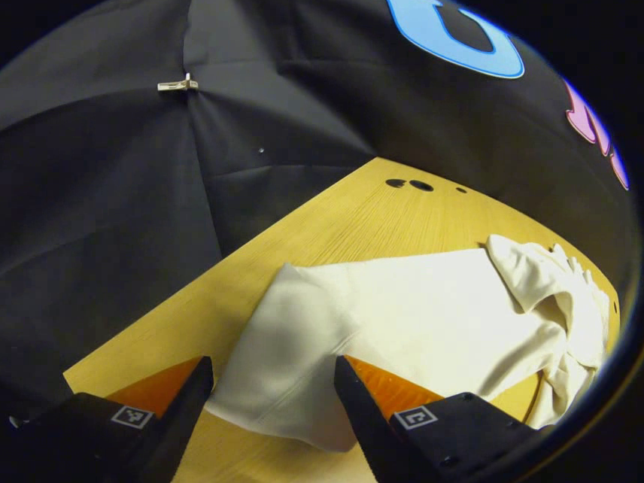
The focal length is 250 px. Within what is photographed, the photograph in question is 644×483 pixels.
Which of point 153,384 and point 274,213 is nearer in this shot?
point 153,384

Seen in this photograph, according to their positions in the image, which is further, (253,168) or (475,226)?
(253,168)

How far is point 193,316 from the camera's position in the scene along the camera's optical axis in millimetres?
175

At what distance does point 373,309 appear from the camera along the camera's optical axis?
19.3 centimetres

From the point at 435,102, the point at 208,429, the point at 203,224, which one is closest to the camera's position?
the point at 208,429

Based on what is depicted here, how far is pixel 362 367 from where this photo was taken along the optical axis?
0.124 m

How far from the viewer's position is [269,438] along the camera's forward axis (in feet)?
0.320

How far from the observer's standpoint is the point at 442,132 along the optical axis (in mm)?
440

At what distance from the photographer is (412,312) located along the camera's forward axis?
0.193 m

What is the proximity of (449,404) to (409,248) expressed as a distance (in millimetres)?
252

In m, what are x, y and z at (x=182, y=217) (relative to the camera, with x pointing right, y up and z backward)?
(-0.313, 0.066, -0.479)

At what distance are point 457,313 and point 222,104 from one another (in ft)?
1.931

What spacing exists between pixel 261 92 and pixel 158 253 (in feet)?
1.602

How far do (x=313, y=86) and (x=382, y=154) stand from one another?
25.8cm

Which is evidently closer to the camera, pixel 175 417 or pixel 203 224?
pixel 175 417

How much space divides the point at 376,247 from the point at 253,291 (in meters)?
0.165

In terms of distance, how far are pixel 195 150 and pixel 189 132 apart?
0.051m

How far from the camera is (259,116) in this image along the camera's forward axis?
1.562 ft

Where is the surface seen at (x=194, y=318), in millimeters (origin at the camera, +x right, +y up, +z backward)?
(-106, -74, -173)

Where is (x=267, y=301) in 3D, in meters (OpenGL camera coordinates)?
(-0.045, -0.057, -0.191)

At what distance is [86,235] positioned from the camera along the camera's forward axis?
0.303 meters

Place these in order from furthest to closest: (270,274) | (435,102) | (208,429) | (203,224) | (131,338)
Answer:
1. (203,224)
2. (435,102)
3. (270,274)
4. (131,338)
5. (208,429)

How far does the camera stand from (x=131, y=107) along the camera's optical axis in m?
0.281
